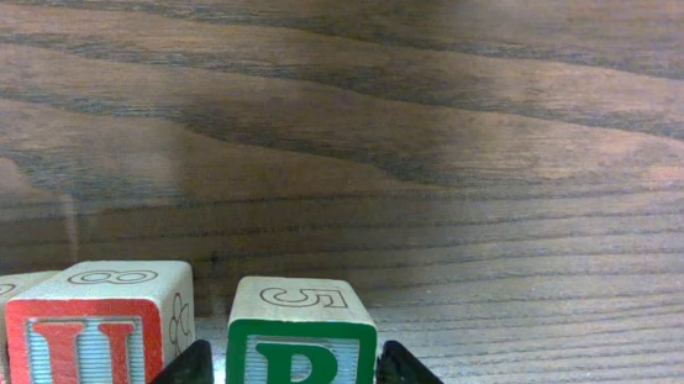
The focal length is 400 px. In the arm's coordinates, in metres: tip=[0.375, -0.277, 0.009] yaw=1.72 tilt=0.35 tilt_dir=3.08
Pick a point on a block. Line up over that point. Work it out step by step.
Block: pixel (301, 352)
Spot straight below the gripper: (287, 364)
Gap right in the picture: about 0.001 m
Gap up in the picture: about 0.010 m
Picture right, in the arm's axes = (cos(yaw), sin(yaw)) = (cos(1.72), sin(1.72)) = (-0.149, 0.989)
Picture up, in the arm's axes = (-sin(yaw), cos(yaw)) = (-0.989, -0.149)
Move = gap right * picture right + gap up * picture up = 0.001 * (-0.149, 0.989) + 0.010 * (-0.989, -0.149) = (-0.010, -0.001) m
Target = tip + move = (0.375, -0.277) + (-0.010, -0.001) = (0.365, -0.278) m
Length of the move = sqrt((-0.010)^2 + (-0.001)^2) = 0.010 m
Lined up before the move (within 0.02 m)? 0.010 < 0.02, so yes
